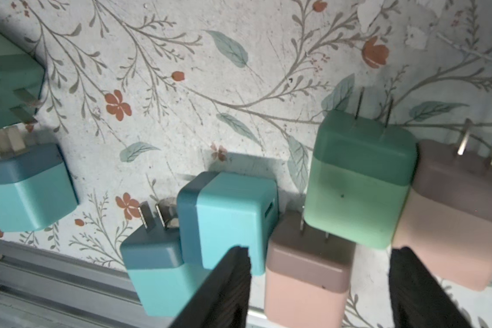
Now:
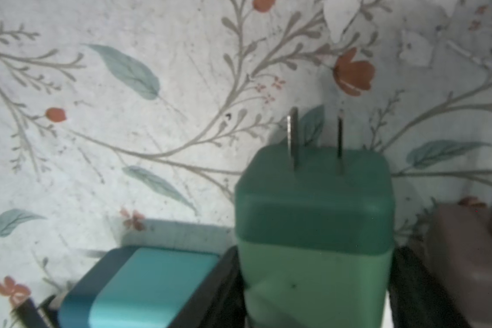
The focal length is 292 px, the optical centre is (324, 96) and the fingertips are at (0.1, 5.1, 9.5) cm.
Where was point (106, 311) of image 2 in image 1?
[207, 200]
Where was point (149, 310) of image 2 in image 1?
[237, 201]
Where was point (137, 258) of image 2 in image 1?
[222, 176]
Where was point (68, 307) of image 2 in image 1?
[183, 196]
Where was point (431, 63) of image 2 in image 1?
[426, 47]
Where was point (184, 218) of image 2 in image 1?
[254, 152]
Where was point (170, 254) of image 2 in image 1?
[242, 176]
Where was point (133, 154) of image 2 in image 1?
[225, 105]
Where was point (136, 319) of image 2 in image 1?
[226, 207]
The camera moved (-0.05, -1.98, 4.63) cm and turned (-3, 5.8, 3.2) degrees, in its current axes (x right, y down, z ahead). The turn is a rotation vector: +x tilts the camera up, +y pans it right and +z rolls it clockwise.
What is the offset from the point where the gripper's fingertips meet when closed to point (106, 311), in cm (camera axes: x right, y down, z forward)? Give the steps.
Same point in image 1: (207, 200)
Lens distortion: small
With the camera's turn undone = (207, 200) rotated by (3, -5.8, -3.2) degrees = (180, 195)
Disparity in y = 195 - 311 = -116 px
Pixels from centre = 195 - 96 = 99 px
Depth = (focal length · move down - pixels from centre · move ahead) / disparity = (292 · (-1.98) - 99 · 4.63) / (-116) = (-578.16 - 458.37) / (-116) = -1036.53 / (-116) = 8.9 cm
Right of the camera ≈ -6.6 cm
Down from the camera ≈ 6.2 cm
From the fingertips = (right, down, depth) - fingertips = (-6.6, 6.2, 8.9) - (0.1, 5.1, 9.5) = (-6.7, 1.1, -0.6) cm
Is that point where the fingertips would close? no
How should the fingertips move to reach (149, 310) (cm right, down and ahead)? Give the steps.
Same point in image 1: (237, 201)
Lens distortion: small
With the camera's turn undone = (237, 201) rotated by (3, -5.8, -3.2) degrees = (211, 193)
Disparity in y = 193 - 310 = -117 px
Pixels from centre = 193 - 96 = 97 px
Depth = (focal length · move down - pixels from centre · move ahead) / disparity = (292 · (-1.98) - 97 · 4.63) / (-117) = (-578.16 - 449.11) / (-117) = -1027.27 / (-117) = 8.8 cm
Right of the camera ≈ -5.3 cm
Down from the camera ≈ 6.0 cm
From the fingertips = (right, down, depth) - fingertips = (-5.3, 6.0, 8.8) - (0.1, 5.1, 9.5) = (-5.4, 0.9, -0.7) cm
Is that point where the fingertips would close? no
